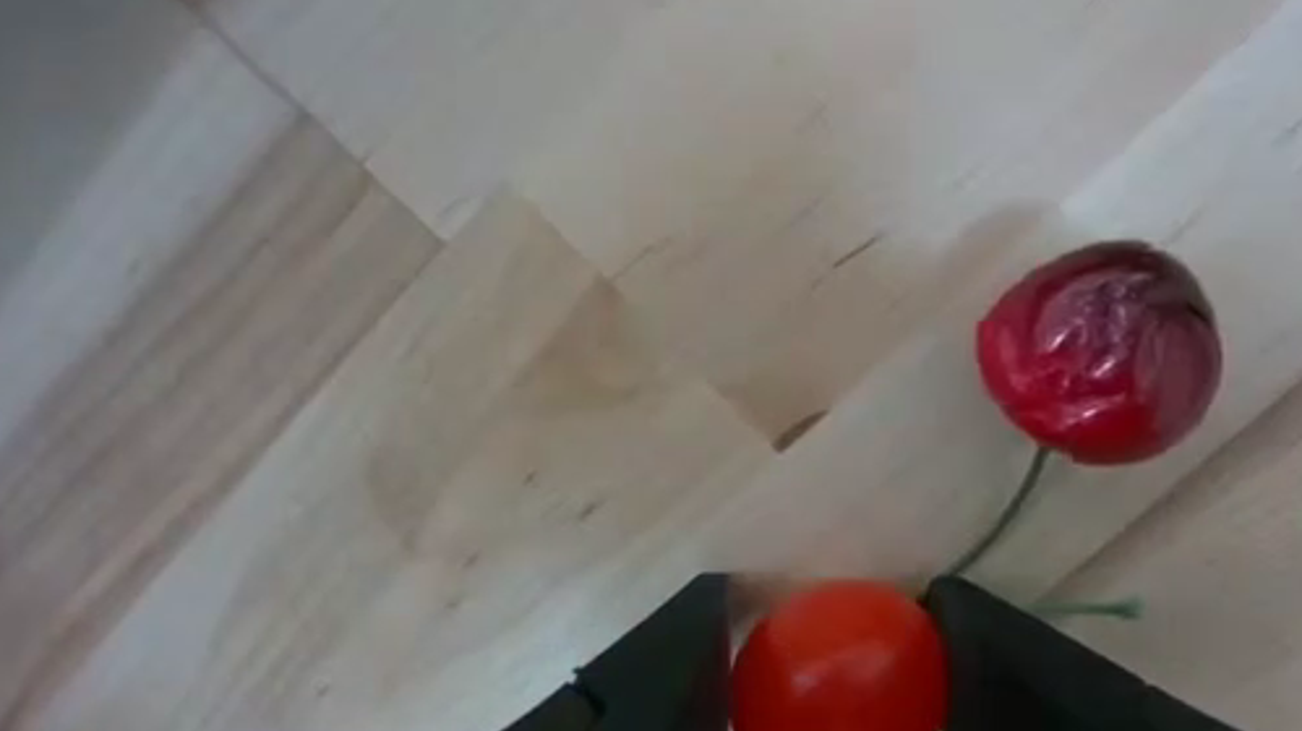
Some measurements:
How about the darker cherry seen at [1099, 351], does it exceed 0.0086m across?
Yes.

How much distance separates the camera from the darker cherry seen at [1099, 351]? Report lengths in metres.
Around 0.077m.

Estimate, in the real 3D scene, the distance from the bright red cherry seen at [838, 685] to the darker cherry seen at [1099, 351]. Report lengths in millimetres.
Around 43mm.

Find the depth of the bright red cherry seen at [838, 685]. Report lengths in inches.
Around 3.6in.

